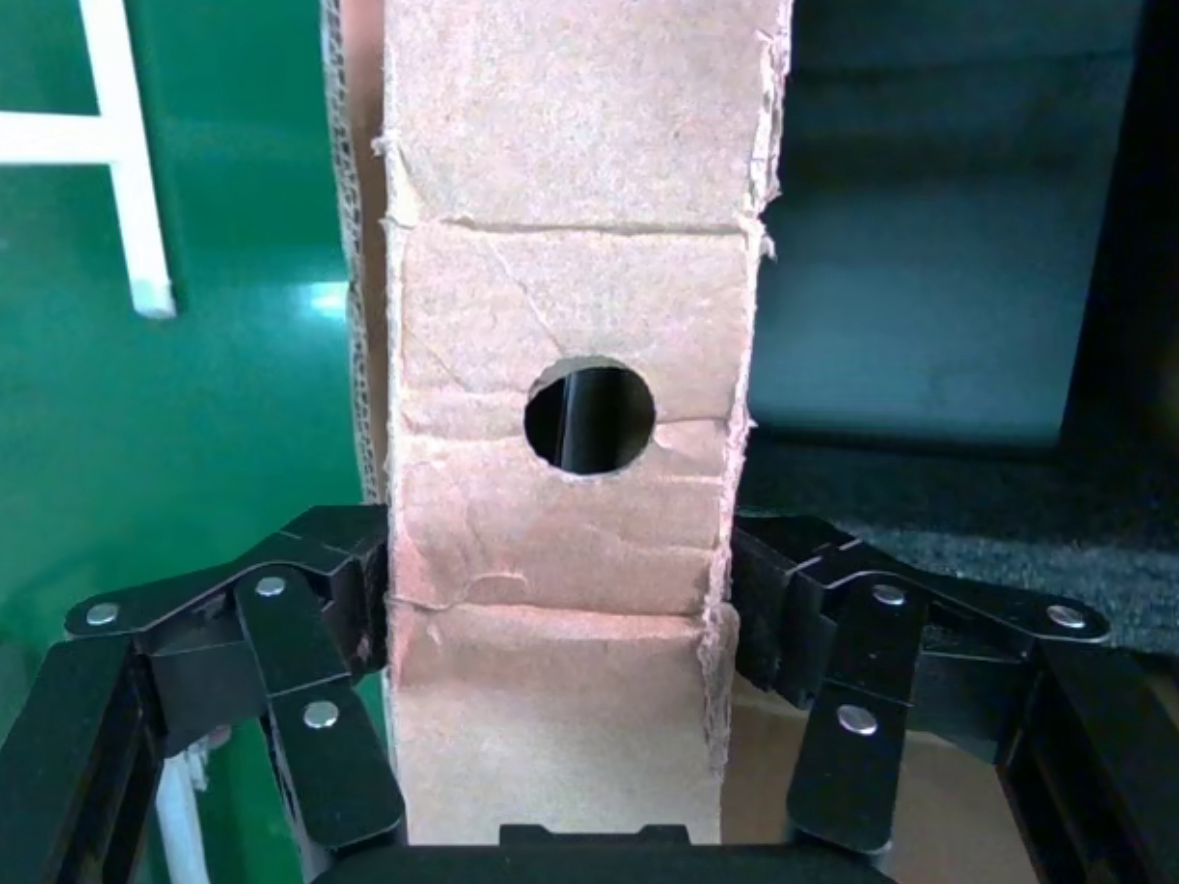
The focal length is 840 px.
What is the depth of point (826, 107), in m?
0.353
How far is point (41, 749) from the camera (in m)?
0.090
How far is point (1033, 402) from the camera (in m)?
0.369
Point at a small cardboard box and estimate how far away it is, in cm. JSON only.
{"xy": [568, 344], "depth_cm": 12.1}
